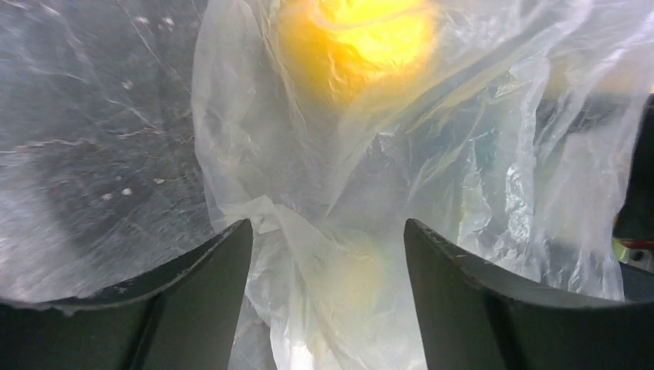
To get the bag at (441, 112) to the horizontal middle of the wrist-camera image, which way does it need to be moved sideways? Left
State whether the yellow fruit at (355, 42) appears to the left or right of the gripper in the photo. Right
For the yellow fruit at (355, 42) to reach the bag at (441, 112), which vertical direction in the image does it need to move? Down
